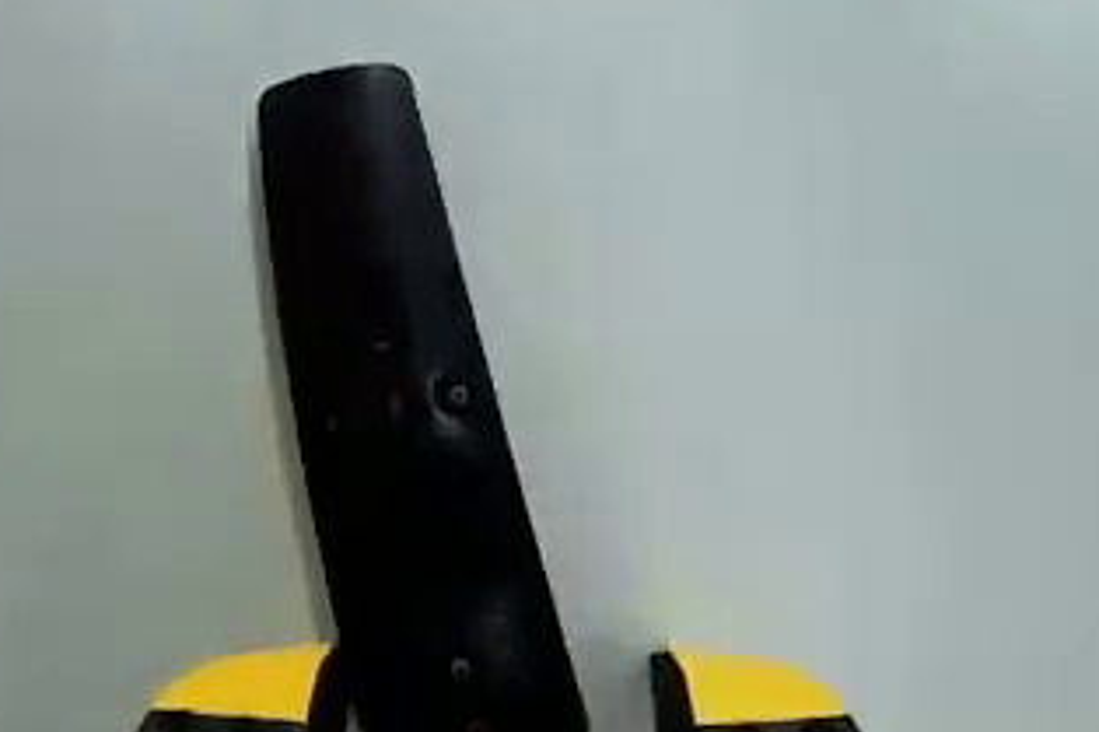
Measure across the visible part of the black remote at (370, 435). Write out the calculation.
True size ≈ 3.8 cm
Opposite edges: (301, 455), (493, 401)
Apparent size = √((493 - 301)² + (455 - 401)²) = 199 px
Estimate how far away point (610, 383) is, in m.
0.147
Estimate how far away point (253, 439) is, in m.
0.142
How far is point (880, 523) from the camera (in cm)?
13.3
